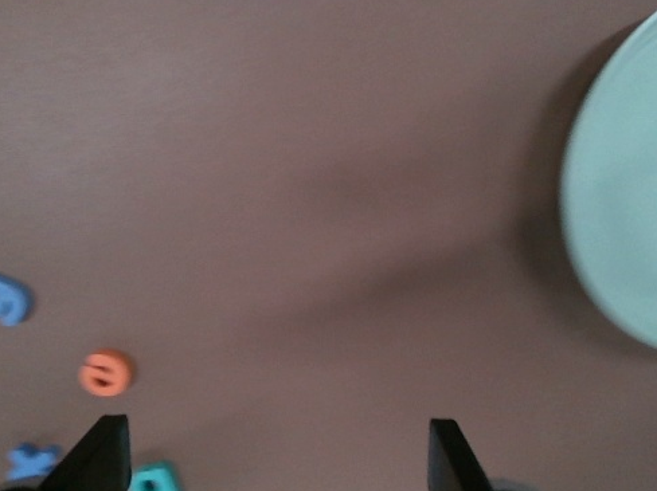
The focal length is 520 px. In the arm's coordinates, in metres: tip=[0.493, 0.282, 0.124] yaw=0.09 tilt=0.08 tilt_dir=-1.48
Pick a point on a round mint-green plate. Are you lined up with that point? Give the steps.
Round mint-green plate: at (653, 172)
Spot straight below the gripper: (296, 302)
Offset right in the picture ≈ 0.194 m
Offset up in the picture ≈ 0.071 m
Picture right, in the arm's axes = (cos(yaw), sin(yaw)) = (cos(0.09), sin(0.09)) = (0.996, 0.090)
Picture up, in the arm's axes = (-sin(yaw), cos(yaw)) = (-0.090, 0.996)
Move = offset right × picture right + offset up × picture up = 0.194 × (0.996, 0.090) + 0.071 × (-0.090, 0.996) = (0.187, 0.088) m
New position = tip + move = (0.493, 0.282) + (0.187, 0.088) = (0.680, 0.370) m
Distance to move = √(0.187² + 0.088²) = 0.207 m
Lined up (within 0.02 m)? 0.207 ≥ 0.02, so no
